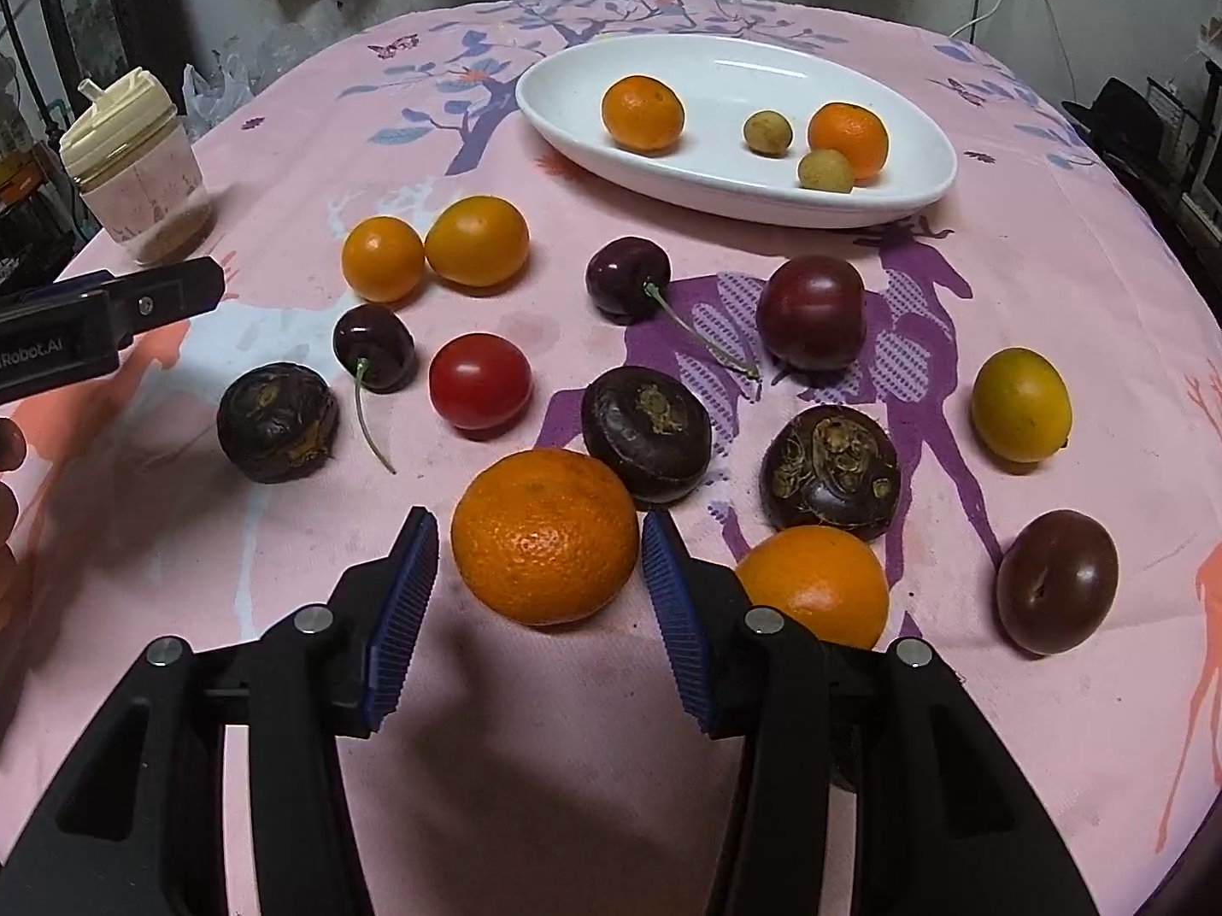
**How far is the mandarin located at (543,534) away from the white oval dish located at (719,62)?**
Best guess: 36.7 centimeters.

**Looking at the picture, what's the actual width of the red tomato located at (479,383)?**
I'd estimate 3.2 centimeters.

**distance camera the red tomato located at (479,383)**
About 15.0 centimeters.

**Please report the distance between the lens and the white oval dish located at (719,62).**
Roughly 31.9 centimeters.

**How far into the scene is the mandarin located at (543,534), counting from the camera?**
Maybe 10.6 centimeters.

